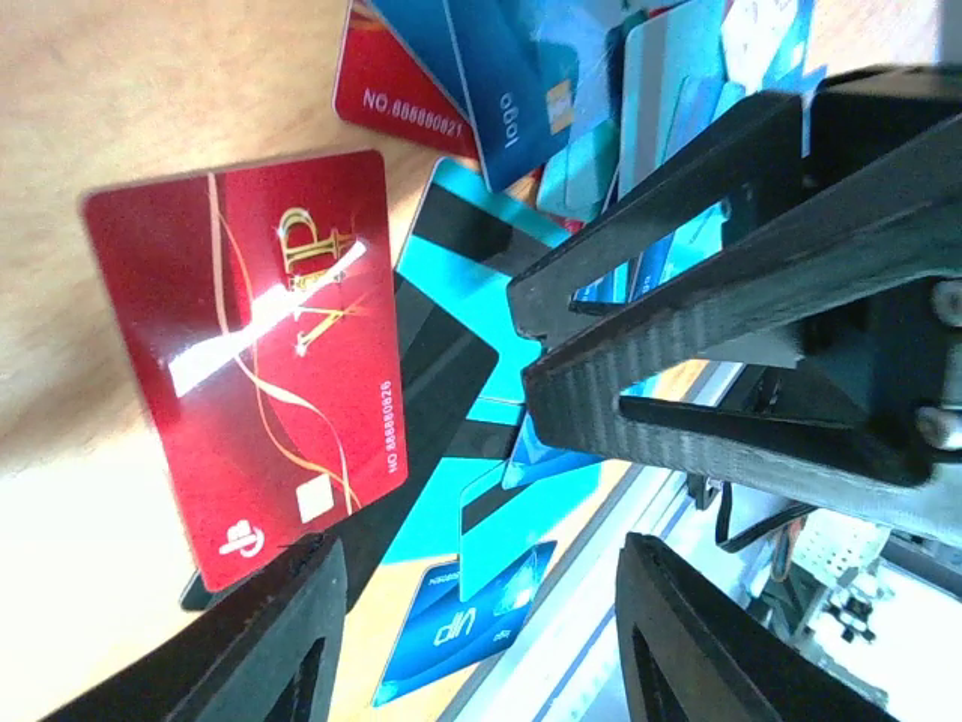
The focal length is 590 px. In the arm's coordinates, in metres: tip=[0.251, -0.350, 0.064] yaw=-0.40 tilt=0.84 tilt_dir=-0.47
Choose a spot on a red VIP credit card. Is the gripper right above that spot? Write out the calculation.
Red VIP credit card: pixel (248, 279)
Where the gripper would land: (299, 431)
Offset right in the image ≈ -0.004 m
Offset up in the image ≈ 0.036 m
Image right, in the arm's axes = (cos(yaw), sin(yaw)) = (cos(-0.40), sin(-0.40)) = (0.921, -0.389)
Image up, in the arm's axes = (-sin(yaw), cos(yaw)) = (0.389, 0.921)
Move = offset right · image right + offset up · image up = -0.004 · (0.921, -0.389) + 0.036 · (0.389, 0.921) = (0.010, 0.035) m
Goal = tip + move = (0.251, -0.350) + (0.010, 0.035) = (0.261, -0.315) m
Length of the move = √(0.010² + 0.035²) = 0.036 m
Lined up (within 0.02 m)? 0.036 ≥ 0.02, so no
